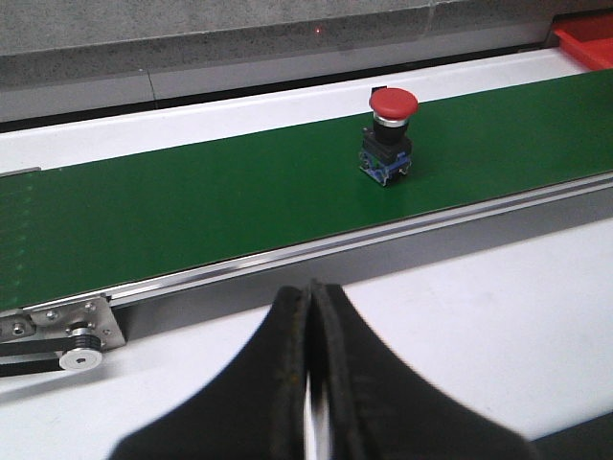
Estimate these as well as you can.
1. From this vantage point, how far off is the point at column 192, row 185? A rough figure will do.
41cm
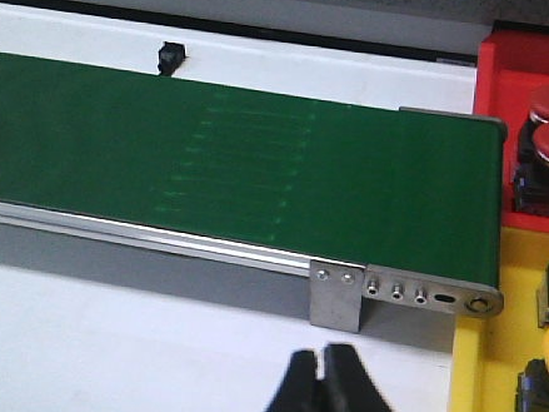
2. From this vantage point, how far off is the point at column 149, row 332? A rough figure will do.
42cm
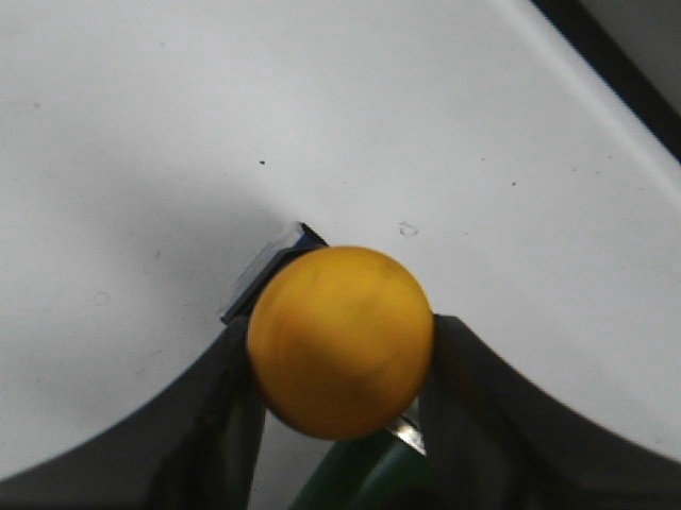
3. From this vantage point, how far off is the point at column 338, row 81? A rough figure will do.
22cm
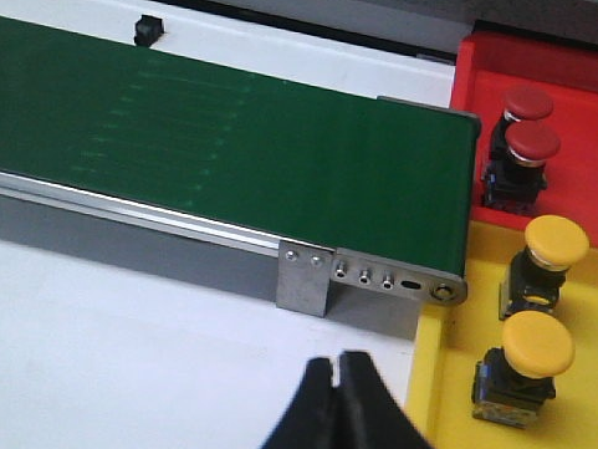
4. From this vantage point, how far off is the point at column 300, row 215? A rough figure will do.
37cm
